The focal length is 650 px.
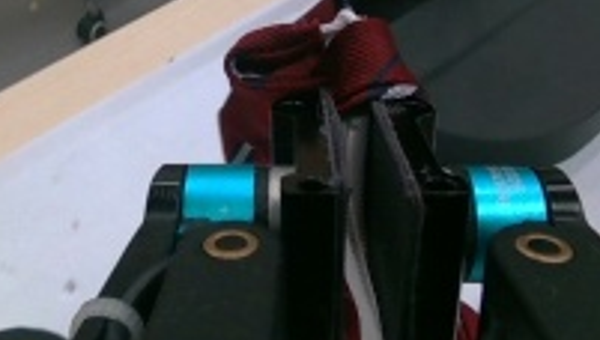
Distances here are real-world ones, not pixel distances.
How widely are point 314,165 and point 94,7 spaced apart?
1.38 metres

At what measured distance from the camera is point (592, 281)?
2.65 inches

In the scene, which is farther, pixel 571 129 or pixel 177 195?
pixel 571 129

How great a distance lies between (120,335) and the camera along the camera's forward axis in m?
0.07

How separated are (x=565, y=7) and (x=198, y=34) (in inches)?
9.27

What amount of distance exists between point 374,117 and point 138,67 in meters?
0.33

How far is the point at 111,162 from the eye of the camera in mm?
336

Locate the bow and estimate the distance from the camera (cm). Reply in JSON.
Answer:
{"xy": [323, 64], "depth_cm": 14.2}

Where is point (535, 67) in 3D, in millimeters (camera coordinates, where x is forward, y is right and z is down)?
(371, 135, -60)

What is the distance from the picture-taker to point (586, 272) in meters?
0.07

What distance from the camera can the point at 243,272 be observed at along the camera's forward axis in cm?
6.7

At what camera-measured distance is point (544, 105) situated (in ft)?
1.16

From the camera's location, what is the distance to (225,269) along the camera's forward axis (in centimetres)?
6.8

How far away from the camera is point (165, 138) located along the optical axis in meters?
0.34

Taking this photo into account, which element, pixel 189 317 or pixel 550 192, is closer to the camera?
pixel 189 317

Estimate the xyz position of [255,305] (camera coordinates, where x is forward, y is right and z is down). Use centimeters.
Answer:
(6.3, -0.4, 1.3)

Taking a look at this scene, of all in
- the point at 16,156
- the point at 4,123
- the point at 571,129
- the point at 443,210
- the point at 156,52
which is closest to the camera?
the point at 443,210
